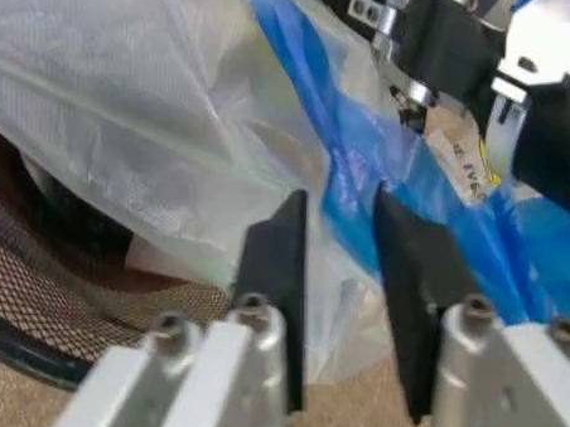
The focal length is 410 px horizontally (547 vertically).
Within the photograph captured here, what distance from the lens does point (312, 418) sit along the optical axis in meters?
0.478

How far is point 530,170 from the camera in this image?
6.00 inches

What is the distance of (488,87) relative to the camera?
0.507 feet

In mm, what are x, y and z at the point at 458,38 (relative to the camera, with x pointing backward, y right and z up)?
(-149, 65, 49)

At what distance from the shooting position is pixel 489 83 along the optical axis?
15.4 cm

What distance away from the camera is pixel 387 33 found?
0.199 m

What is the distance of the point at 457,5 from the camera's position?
148 mm

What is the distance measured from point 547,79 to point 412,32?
0.050 metres

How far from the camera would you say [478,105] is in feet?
0.527

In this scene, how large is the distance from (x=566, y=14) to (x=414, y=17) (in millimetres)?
54

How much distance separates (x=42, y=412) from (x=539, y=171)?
0.438 metres

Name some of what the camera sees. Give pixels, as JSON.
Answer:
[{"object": "bag", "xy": [342, 194]}]

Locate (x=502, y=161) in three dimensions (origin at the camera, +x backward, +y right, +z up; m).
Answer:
(-0.162, 0.089, 0.016)

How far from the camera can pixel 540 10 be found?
0.148m
